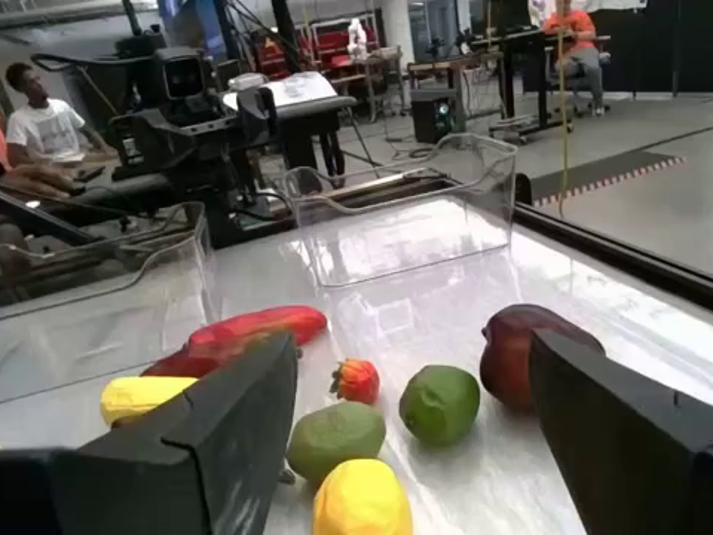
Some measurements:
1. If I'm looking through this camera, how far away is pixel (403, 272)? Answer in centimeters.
I'd estimate 52.8 centimeters.
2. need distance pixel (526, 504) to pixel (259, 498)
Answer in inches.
They're about 8.3 inches apart.
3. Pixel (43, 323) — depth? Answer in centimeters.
Around 55.3 centimeters.
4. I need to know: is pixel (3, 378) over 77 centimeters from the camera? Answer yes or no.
no
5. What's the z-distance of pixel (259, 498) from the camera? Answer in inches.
Close to 3.2 inches.
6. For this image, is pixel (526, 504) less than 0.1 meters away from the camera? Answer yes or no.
no
